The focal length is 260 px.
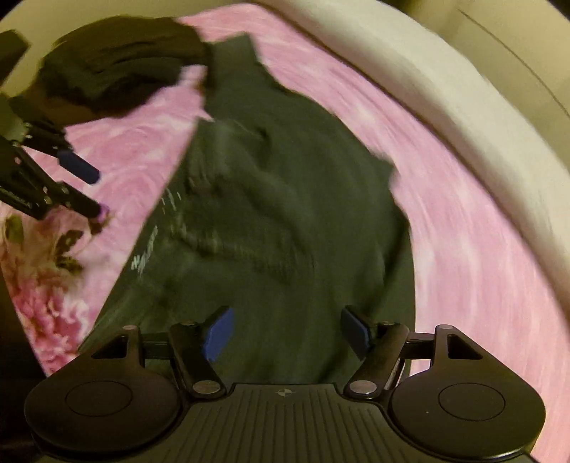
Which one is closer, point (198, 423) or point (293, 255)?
point (198, 423)

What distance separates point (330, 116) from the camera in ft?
1.513

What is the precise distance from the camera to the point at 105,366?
0.060 meters

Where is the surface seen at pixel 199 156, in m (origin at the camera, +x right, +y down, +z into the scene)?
(-0.112, -0.139, 0.373)

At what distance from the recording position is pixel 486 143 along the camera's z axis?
41.2 cm

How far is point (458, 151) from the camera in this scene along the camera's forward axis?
45.9cm

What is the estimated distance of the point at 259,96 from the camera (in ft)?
1.476

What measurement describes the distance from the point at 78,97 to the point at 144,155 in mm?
212

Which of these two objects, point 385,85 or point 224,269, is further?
point 385,85

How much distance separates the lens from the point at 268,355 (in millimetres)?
295

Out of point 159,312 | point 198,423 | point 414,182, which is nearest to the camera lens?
point 198,423

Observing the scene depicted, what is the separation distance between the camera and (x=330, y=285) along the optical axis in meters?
0.336

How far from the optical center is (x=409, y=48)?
510 mm

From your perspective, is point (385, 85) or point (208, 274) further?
point (385, 85)

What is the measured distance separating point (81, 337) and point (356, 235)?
1.298 feet

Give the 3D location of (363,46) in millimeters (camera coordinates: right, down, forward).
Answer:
(213, -487, 477)

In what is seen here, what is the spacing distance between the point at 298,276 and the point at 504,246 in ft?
1.628

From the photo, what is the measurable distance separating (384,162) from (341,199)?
0.452 ft

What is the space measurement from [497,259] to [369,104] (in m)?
0.442

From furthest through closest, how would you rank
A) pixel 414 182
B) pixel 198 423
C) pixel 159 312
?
pixel 414 182 > pixel 159 312 > pixel 198 423

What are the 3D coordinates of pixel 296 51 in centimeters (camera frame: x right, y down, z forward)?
(5.7, -51.4, 55.4)

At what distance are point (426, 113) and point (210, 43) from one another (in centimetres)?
51.6

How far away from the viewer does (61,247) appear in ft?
0.937
